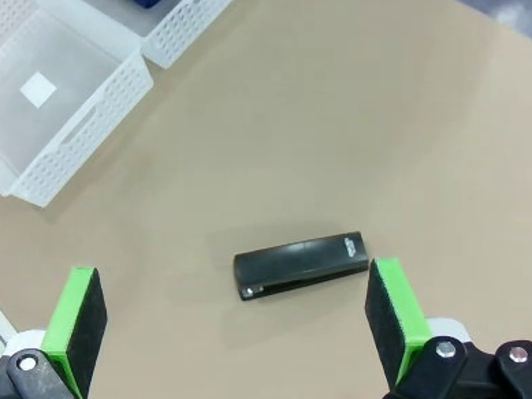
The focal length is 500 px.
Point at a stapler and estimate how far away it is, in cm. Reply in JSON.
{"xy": [301, 265], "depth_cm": 40.2}
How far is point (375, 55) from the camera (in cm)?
52.2
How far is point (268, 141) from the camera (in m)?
0.51
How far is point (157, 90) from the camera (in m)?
0.57
